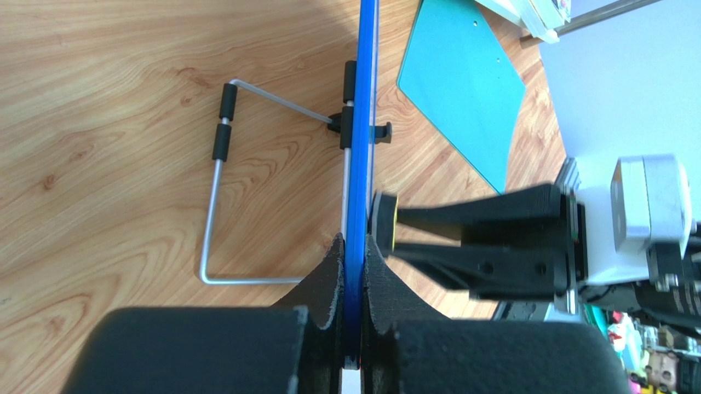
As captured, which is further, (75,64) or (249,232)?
(249,232)

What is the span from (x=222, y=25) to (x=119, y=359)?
0.972 ft

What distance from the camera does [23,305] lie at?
184 mm

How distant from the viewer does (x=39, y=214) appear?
19.1 centimetres

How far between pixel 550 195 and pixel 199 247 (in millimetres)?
234

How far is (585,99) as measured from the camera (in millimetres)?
839

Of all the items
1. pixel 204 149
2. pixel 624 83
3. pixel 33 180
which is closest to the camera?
pixel 33 180

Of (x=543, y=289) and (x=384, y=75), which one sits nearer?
(x=543, y=289)

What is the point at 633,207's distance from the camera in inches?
6.56

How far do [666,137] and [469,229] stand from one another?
843mm

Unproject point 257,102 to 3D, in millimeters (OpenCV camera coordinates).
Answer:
(-80, -80, 291)

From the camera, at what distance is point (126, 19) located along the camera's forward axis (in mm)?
227

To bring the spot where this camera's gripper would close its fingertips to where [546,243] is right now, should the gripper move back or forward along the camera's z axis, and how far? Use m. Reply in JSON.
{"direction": "forward", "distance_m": 0.070}

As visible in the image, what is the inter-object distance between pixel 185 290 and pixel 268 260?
6.6 centimetres

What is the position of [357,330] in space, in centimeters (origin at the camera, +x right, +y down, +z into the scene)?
(0.1, 3.8, 10.3)

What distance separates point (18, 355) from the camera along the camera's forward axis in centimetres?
18.2

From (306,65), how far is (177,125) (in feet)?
0.447

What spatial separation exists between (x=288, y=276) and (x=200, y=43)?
19.3cm

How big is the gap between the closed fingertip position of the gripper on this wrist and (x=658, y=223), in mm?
140

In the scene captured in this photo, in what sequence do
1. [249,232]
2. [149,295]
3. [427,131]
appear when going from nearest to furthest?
[149,295] → [249,232] → [427,131]

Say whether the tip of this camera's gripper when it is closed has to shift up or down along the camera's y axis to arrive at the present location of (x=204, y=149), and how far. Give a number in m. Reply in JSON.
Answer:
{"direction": "up", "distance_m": 0.056}

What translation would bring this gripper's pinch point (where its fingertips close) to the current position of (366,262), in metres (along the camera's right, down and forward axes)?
(0.004, 0.001, -0.033)

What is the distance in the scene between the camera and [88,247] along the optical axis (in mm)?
205

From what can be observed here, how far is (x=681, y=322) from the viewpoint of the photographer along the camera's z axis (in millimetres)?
215

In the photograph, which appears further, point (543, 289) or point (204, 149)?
point (204, 149)

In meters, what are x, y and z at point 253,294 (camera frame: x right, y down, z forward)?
(-0.079, 0.073, 0.275)

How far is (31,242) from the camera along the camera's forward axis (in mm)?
188
